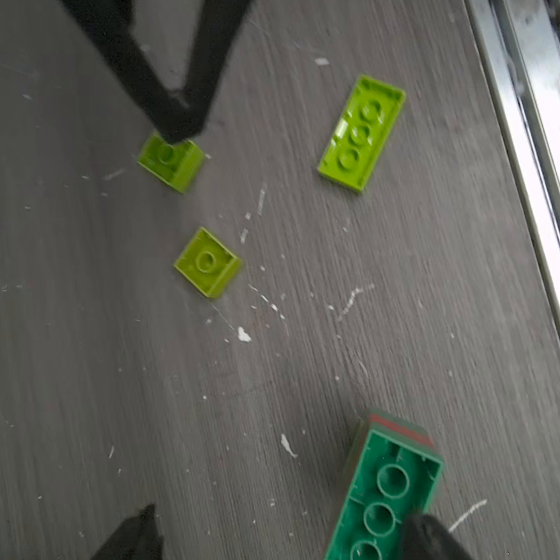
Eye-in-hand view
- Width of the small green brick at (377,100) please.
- approximately 33 millimetres
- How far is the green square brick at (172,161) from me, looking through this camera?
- approximately 292 millimetres
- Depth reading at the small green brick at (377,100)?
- approximately 273 millimetres
